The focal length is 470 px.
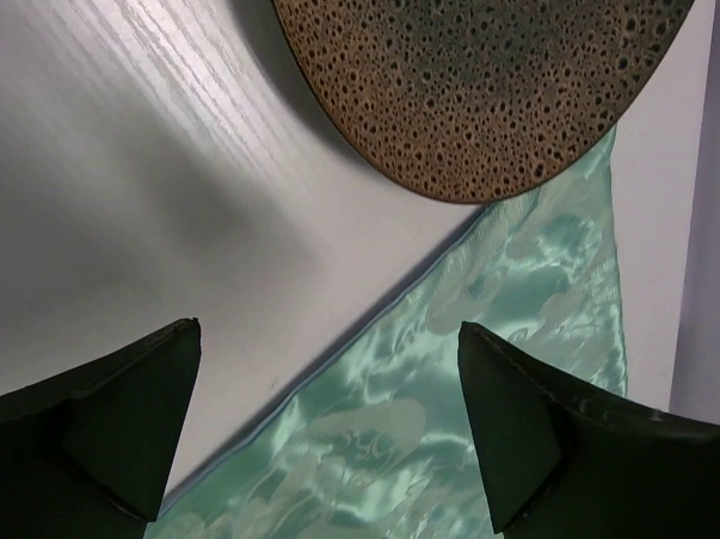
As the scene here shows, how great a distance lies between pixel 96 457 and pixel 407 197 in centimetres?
17.4

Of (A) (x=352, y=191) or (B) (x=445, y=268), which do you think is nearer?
(A) (x=352, y=191)

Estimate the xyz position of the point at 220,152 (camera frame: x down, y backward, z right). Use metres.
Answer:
(-0.042, -0.168, -0.050)

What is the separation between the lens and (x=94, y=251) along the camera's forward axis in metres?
0.157

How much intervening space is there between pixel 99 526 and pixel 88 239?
99mm

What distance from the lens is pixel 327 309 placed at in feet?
0.747

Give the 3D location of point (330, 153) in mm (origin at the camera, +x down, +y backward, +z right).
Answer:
(-48, -193, -12)

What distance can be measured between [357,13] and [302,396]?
174 millimetres

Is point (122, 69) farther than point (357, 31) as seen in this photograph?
No

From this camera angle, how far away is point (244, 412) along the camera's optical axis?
0.224 m

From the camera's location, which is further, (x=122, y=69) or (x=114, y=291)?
(x=114, y=291)

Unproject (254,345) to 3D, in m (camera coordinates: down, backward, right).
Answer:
(0.035, -0.212, -0.048)

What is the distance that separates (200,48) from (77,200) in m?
0.064

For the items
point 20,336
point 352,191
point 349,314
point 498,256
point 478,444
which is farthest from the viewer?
point 498,256

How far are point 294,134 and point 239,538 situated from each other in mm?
223

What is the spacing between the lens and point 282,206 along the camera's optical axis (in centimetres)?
19.1

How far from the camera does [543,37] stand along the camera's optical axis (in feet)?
0.732

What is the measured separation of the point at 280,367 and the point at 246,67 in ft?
0.441

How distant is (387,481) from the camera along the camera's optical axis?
1.038ft

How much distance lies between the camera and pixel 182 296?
0.598 ft

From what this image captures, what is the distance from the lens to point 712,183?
0.394m

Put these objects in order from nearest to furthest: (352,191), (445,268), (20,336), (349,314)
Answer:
(20,336)
(352,191)
(349,314)
(445,268)

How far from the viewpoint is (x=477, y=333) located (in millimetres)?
131
